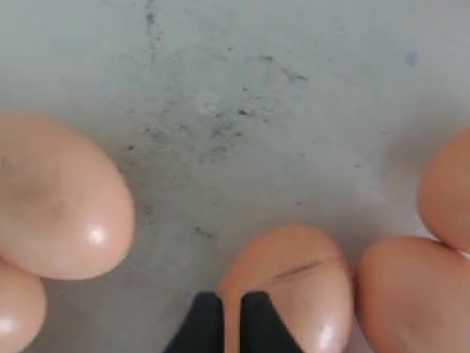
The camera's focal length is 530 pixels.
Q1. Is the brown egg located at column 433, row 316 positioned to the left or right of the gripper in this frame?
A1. right

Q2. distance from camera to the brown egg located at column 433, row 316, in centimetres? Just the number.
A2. 15.2

